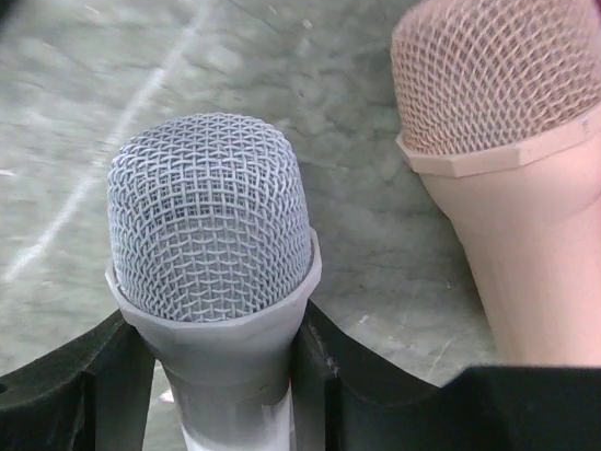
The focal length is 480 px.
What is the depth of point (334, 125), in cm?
14.6
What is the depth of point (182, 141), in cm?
9.6
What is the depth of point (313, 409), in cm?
9.7
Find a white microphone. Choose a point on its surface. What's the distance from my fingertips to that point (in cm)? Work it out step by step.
Where the fingertips would meet: at (225, 303), depth ≈ 14.9 cm
White microphone: at (214, 268), depth ≈ 9.7 cm
Forward = object depth − fingertip depth = 9.7 − 14.9 = -5.2 cm
Right of the fingertips ≈ 0.0 cm
Down from the fingertips ≈ -1.4 cm
Distance = √(forward² + right² + down²) = √((-5.2)² + 0.0² + (-1.4)²) = 5.4 cm
